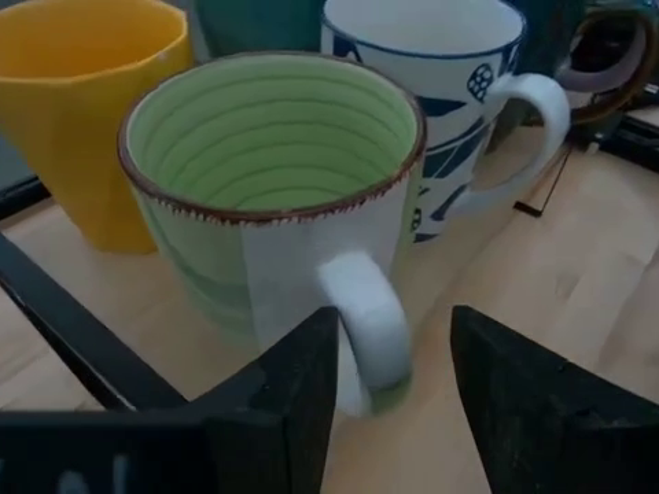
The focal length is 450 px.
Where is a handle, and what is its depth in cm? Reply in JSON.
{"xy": [376, 345], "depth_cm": 10.8}
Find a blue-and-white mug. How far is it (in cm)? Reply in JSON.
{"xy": [453, 55], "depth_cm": 15.3}
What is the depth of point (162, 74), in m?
0.170
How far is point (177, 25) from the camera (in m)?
0.191
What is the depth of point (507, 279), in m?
0.415
